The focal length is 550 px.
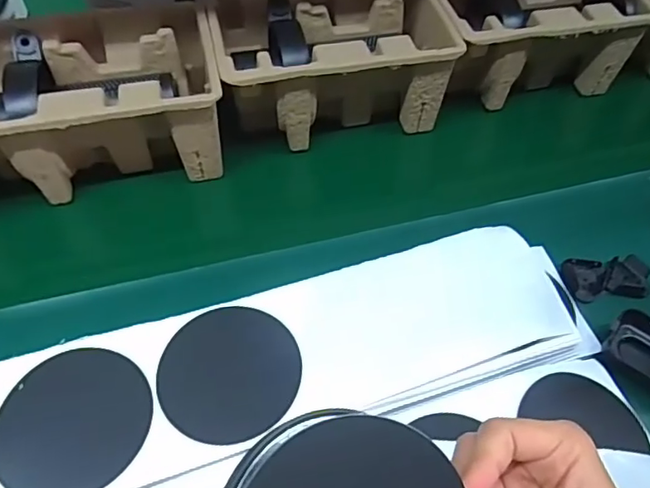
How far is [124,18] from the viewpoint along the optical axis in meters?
0.524

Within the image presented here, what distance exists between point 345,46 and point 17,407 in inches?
14.95

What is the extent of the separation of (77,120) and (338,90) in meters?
0.241

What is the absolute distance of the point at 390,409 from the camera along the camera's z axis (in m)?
0.387

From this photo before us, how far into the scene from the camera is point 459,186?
0.653 meters

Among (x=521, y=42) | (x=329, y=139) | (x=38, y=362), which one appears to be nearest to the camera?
(x=38, y=362)

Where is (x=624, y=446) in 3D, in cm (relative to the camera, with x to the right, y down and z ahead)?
(21.1, 14.2, 37.4)

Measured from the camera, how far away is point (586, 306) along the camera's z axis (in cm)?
45.3

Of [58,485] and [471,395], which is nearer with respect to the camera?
[58,485]

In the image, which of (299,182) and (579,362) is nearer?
(579,362)

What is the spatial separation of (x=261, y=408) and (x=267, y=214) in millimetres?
293

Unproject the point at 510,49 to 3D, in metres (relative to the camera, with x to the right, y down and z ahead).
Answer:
(0.187, -0.195, 0.535)

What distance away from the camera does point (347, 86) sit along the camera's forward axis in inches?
21.51

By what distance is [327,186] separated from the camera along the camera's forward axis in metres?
0.618

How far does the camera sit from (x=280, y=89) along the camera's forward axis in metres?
0.495

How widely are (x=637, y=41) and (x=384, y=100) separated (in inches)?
11.08

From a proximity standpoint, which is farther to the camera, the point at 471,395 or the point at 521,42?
the point at 521,42

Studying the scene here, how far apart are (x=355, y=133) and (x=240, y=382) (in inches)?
12.62

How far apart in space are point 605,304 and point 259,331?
0.967 feet

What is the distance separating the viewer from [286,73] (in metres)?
0.480

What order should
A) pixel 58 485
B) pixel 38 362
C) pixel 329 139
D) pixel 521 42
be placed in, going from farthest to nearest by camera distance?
pixel 329 139 → pixel 521 42 → pixel 38 362 → pixel 58 485

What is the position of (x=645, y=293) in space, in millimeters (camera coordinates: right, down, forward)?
(276, 42, 454)

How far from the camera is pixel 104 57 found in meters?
0.532
